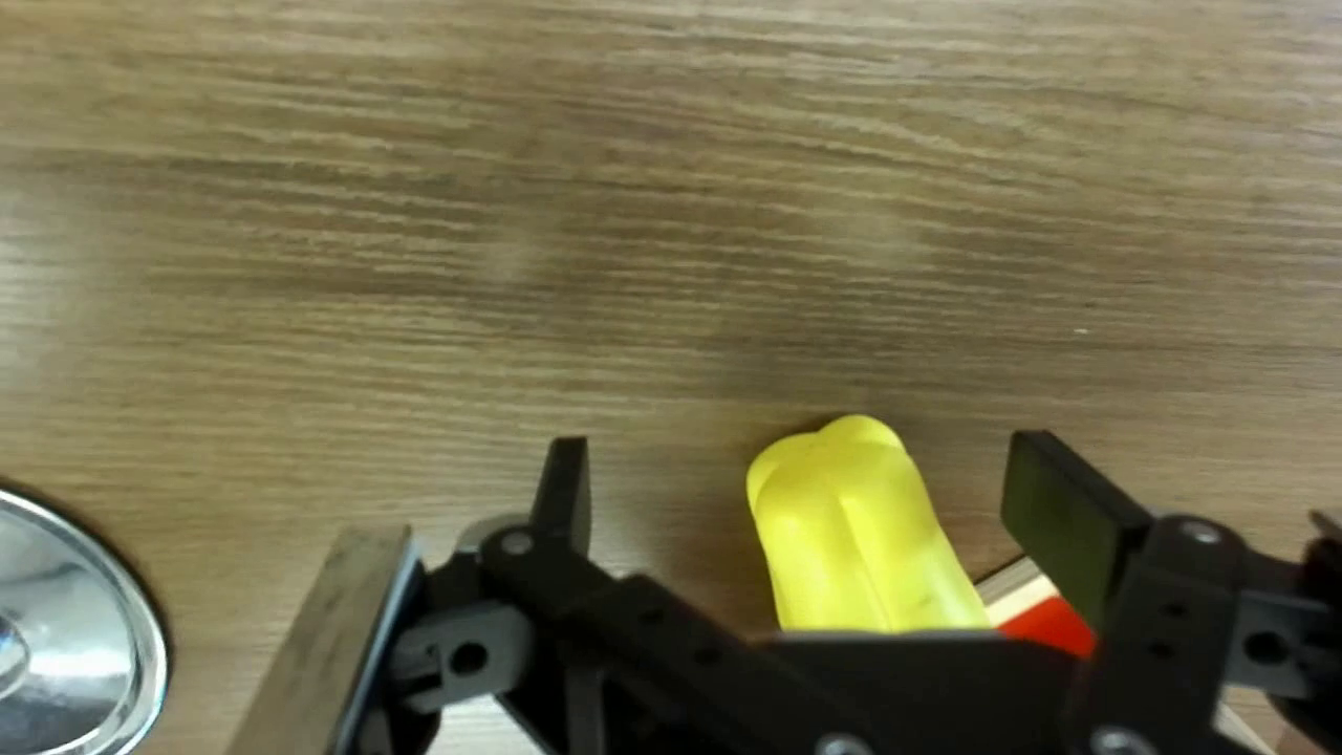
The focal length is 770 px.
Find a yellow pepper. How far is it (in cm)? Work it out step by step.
Position in the image: (859, 534)
Edge pixels: (767, 561), (936, 516)
Size in pixels = √((936 − 767)² + (561 − 516)²) = 175 px
Physical size ≈ 4.0 cm
Distance from the camera = focal length × physical size / size in pixels = 770 × 4.0 / 175 = 17.6 cm
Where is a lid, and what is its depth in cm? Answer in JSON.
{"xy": [73, 661], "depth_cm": 20.4}
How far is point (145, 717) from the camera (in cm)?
21.1
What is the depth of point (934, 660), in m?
0.092
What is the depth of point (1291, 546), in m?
0.228
